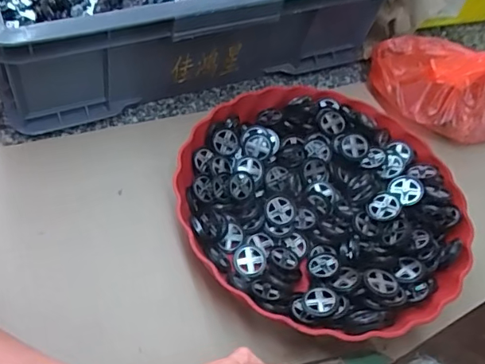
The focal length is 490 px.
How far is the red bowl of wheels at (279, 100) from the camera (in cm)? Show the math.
Endpoints: (175, 210), (468, 210)
Real span ≈ 26.0 cm
Span in the image = 468 - 175 = 293 px
Depth = focal length × real span / span in the image = 490 × 26.0 / 293 = 43.5 cm
